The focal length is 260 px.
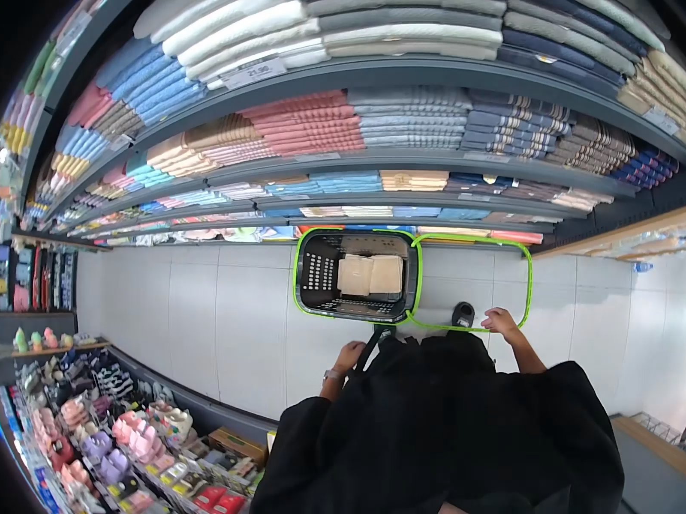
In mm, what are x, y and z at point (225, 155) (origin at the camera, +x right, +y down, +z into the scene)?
(-290, -248, 563)

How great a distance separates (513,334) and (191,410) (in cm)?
202.2

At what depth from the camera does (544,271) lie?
131.8cm

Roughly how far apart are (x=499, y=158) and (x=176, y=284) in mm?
2299

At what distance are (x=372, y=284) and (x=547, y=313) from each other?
1160 millimetres

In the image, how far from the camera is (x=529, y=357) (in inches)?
16.52

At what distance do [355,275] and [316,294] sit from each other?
0.250m

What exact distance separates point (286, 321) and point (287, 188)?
99.9 cm

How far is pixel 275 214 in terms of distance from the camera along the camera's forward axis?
1.145 m

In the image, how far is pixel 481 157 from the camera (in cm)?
46.2

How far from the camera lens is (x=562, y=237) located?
32.12 inches

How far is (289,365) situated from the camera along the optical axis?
1545 millimetres

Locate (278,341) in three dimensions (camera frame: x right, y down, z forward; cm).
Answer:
(-42.7, 53.7, 159.8)

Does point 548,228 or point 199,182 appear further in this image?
point 548,228

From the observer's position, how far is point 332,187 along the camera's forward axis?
78.0 cm

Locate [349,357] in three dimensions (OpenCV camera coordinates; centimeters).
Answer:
(1.2, 26.0, 64.6)

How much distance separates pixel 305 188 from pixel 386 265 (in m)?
0.718

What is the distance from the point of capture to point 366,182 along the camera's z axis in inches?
27.93

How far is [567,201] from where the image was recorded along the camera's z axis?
0.608 m
